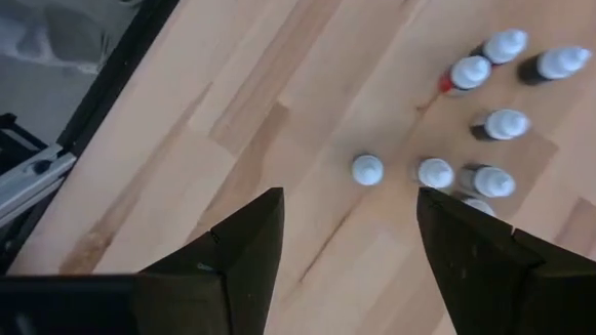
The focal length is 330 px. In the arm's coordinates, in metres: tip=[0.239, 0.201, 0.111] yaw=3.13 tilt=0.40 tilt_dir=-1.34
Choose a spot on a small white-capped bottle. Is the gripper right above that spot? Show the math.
Small white-capped bottle: pixel (367, 165)
Where the gripper would land: (359, 186)
Offset right in the image ≈ 0.005 m
Offset up in the image ≈ 0.012 m
Image right, in the arm's axes = (cos(yaw), sin(yaw)) = (cos(3.13), sin(3.13)) = (-1.000, 0.012)
Image up, in the arm's axes = (-sin(yaw), cos(yaw)) = (-0.012, -1.000)
Move = offset right × image right + offset up × image up = 0.005 × (-1.000, 0.012) + 0.012 × (-0.012, -1.000) = (-0.005, -0.012) m
New position = tip + move = (0.239, 0.201) + (-0.005, -0.012) = (0.234, 0.189) m
Length of the move = √((-0.005)² + (-0.012)²) = 0.013 m
Lined up (within 0.02 m)? 0.013 < 0.02, so yes
